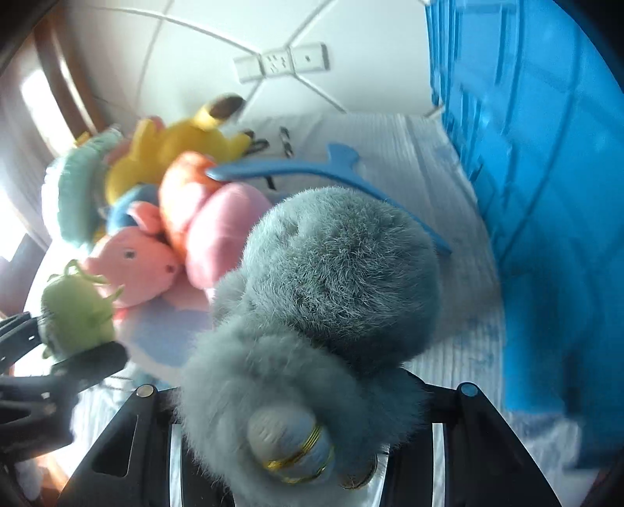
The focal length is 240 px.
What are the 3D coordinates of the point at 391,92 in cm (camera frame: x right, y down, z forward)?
(22.9, -47.6, 49.8)

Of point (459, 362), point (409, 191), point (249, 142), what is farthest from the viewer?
point (249, 142)

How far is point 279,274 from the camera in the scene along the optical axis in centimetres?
6.9

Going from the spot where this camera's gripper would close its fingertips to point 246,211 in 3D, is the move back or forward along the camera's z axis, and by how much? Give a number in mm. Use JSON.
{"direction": "forward", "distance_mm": 24}

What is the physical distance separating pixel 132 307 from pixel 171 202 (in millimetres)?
131

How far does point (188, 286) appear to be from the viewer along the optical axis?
237mm

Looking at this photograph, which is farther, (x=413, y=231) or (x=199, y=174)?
(x=199, y=174)

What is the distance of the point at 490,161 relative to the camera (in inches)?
5.35

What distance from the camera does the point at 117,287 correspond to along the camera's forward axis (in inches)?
6.96

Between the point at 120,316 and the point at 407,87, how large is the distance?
775 mm

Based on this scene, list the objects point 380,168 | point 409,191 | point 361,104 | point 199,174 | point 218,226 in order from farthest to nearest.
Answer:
point 361,104, point 380,168, point 409,191, point 199,174, point 218,226

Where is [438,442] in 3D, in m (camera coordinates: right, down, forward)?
(0.108, 0.144, 0.135)

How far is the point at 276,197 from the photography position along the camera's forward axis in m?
0.234

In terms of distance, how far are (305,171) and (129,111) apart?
936 mm

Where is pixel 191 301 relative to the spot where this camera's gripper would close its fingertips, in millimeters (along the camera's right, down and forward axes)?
(-123, 0, 100)

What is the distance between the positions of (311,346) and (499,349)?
0.737 ft

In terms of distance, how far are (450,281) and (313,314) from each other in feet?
0.706

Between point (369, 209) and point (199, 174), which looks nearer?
point (369, 209)

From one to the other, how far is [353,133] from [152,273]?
41.5 cm

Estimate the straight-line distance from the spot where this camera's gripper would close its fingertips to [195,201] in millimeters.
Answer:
137

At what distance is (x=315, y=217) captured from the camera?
0.071 meters

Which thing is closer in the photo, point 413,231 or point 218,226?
point 413,231

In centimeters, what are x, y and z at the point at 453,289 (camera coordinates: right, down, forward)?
(15.0, 2.4, 21.4)

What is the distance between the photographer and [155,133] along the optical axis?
10.63 inches

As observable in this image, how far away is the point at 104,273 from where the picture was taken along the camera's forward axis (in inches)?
6.80

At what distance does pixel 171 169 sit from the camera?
0.729 ft

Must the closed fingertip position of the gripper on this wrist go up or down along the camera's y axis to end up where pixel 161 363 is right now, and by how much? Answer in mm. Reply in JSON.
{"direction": "down", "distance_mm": 59}
